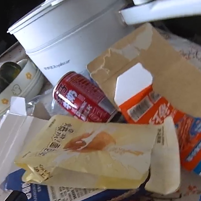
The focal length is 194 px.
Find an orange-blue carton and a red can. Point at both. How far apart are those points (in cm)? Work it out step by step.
Orange-blue carton: at (185, 123), depth ~ 20.7 cm
Red can: at (81, 101), depth ~ 23.1 cm
Gap across the image ~ 12.2 cm
Depth gap = 23.1 - 20.7 = 2.4 cm
Distance = sqrt(gap across the image**2 + depth gap**2) = sqrt(12.2**2 + 2.4**2) = 12.4 cm
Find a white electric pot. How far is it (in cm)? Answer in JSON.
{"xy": [73, 36], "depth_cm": 30.3}
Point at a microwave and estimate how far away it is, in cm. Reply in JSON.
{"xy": [0, 11], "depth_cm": 42.1}
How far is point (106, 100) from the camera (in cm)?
23.6
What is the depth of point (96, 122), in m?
0.233
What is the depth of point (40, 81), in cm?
45.4
